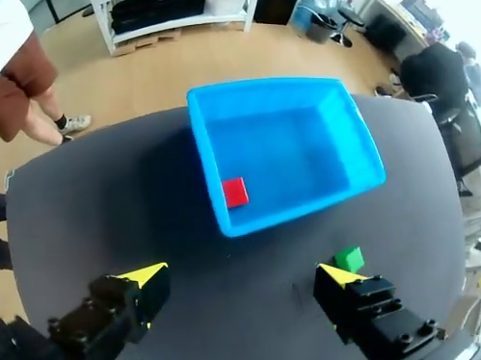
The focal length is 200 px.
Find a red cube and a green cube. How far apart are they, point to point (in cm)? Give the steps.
Red cube: pixel (235, 192), depth ≈ 24.2 cm
Green cube: pixel (349, 260), depth ≈ 23.6 cm
Gap across the image ≈ 17.8 cm
Depth gap = 24.2 - 23.6 = 0.6 cm
Distance = sqrt(gap across the image^2 + depth gap^2) = sqrt(17.8^2 + 0.6^2) = 17.8 cm
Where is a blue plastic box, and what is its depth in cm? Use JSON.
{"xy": [293, 136], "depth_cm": 28.9}
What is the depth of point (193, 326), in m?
0.218
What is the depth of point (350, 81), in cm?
131.9
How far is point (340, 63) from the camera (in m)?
1.356
